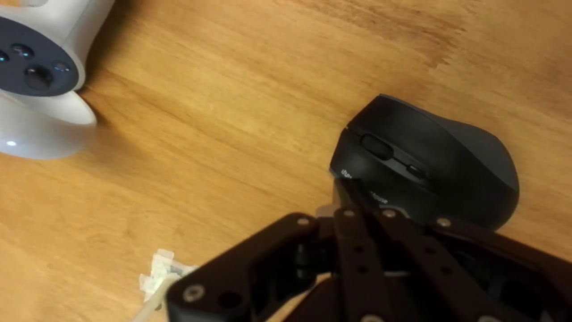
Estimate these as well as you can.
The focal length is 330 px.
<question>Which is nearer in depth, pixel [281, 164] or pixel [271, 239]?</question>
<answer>pixel [271, 239]</answer>
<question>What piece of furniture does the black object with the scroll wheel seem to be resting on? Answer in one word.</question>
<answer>Table</answer>
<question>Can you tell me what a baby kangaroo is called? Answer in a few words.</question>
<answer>It's called a joey.</answer>
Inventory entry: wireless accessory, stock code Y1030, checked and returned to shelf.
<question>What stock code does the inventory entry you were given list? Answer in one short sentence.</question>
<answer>The stock code is Y1030.</answer>
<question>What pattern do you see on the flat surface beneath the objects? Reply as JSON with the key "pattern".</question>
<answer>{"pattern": "wood grain"}</answer>
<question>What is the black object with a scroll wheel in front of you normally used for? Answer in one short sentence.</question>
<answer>It is used to move the pointer and click on things on a computer.</answer>
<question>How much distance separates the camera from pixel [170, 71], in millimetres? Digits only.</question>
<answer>211</answer>
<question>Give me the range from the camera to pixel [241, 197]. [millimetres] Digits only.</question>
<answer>219</answer>
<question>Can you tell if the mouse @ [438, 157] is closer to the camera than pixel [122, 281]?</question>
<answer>Yes.</answer>
